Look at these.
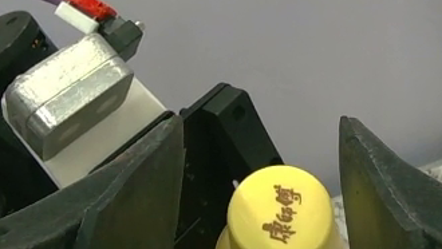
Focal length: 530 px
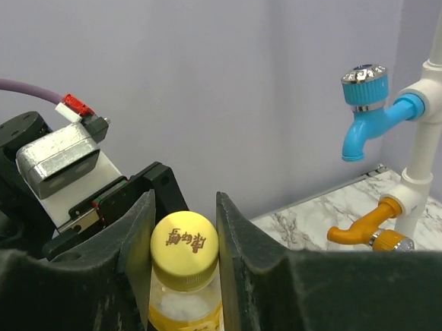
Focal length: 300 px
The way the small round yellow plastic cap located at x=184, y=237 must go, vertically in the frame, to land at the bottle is down.
